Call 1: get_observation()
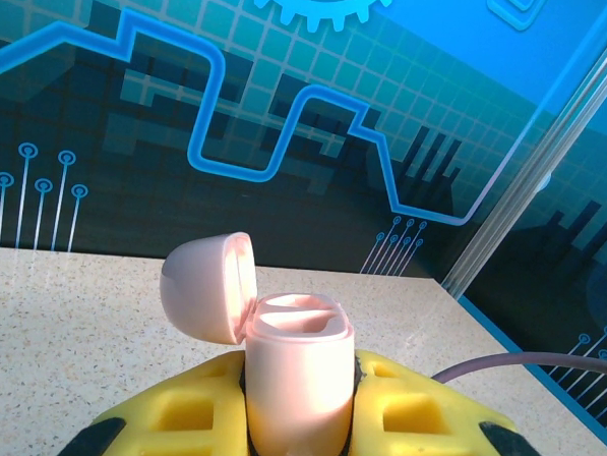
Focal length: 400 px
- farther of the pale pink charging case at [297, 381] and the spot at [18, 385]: the spot at [18, 385]
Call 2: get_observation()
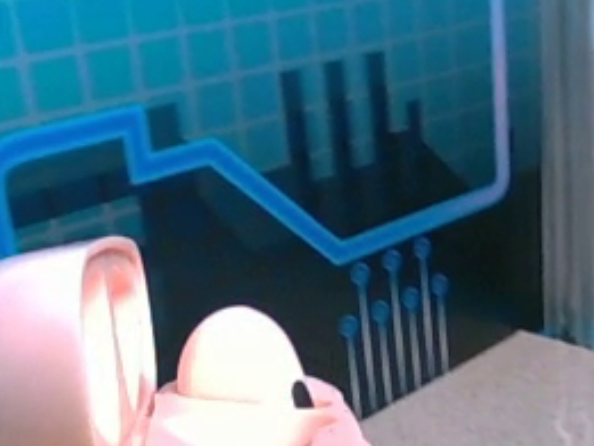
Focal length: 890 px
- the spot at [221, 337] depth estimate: 8.6 cm
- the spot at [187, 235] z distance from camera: 59.9 cm
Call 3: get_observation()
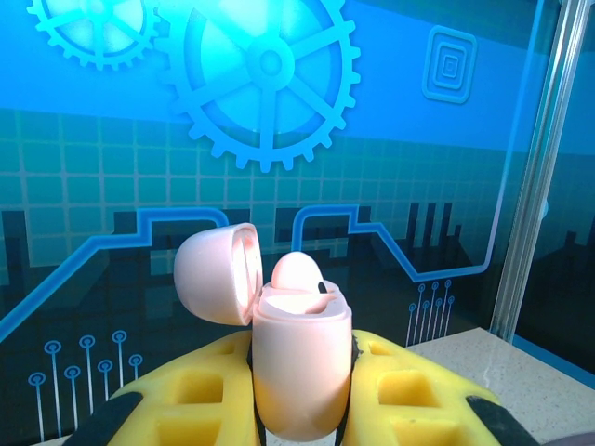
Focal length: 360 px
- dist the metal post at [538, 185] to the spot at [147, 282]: 77.1 cm
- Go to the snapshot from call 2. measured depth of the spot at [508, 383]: 77.7 cm
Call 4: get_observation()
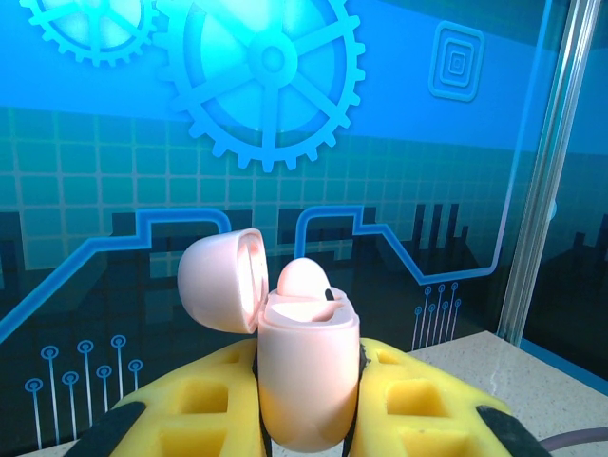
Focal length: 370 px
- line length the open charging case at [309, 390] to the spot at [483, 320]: 87.1 cm
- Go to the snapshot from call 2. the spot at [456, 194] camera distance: 78.0 cm
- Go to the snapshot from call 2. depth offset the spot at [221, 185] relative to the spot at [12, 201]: 9.9 cm
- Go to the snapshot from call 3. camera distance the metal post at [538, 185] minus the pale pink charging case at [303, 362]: 68.4 cm
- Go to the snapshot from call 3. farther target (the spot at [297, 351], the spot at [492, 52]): the spot at [492, 52]
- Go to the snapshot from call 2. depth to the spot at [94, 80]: 53.9 cm
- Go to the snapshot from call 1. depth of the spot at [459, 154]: 71.6 cm
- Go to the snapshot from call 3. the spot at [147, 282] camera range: 47.3 cm
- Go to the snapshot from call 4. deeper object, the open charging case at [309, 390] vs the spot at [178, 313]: the spot at [178, 313]
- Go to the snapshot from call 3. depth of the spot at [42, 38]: 37.1 cm
